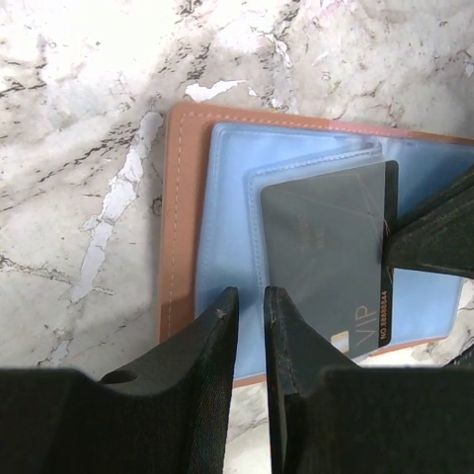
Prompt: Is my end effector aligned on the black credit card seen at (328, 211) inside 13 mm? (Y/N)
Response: N.

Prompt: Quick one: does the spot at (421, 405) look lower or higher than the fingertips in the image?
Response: Lower.

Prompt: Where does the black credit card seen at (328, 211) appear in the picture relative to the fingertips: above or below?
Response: Above.

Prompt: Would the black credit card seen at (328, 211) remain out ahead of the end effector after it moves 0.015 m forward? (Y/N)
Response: Y.

